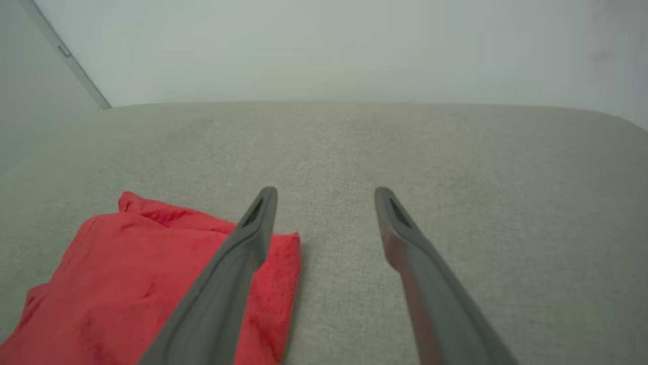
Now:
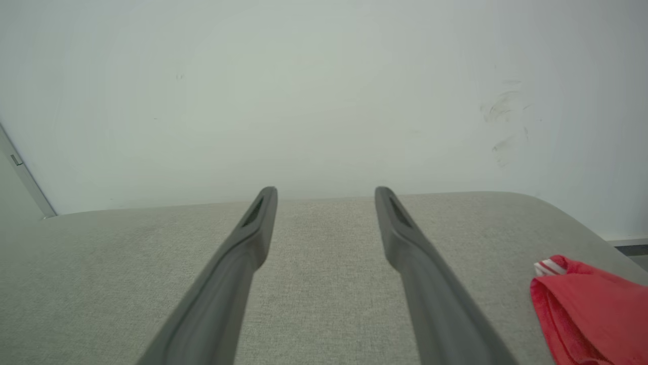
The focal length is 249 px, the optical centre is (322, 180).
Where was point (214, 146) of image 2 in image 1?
[259, 36]
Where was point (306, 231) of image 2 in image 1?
[366, 134]
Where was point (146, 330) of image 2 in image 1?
[221, 210]
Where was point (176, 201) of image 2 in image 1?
[221, 98]
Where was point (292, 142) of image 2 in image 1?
[348, 33]
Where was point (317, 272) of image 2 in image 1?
[380, 174]
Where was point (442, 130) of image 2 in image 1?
[535, 27]
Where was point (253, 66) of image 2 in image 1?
out of view
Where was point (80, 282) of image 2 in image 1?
[152, 166]
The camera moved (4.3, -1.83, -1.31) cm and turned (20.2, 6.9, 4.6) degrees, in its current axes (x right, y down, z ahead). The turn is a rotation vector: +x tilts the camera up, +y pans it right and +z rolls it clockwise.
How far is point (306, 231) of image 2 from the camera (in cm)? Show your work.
Match in image 1: (366, 134)
Lens distortion: small
Corrected for the turn = (366, 134) rotated by (-20.2, -6.9, -4.6) degrees = (335, 221)
Shift in x = 335 - 306 = 29 px
Pixels from centre = 335 - 322 = 13 px
Depth = (focal length * move right - pixels from centre * move ahead) / shift = (249 * 4.3 - 13 * (-1.31)) / 29 = (1070.7 - (-17.03)) / 29 = 1087.73 / 29 = 37.5 cm
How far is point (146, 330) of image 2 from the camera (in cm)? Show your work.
Match in image 1: (221, 210)
Lens distortion: too large to triangulate
Depth by eye: about 24.5 cm
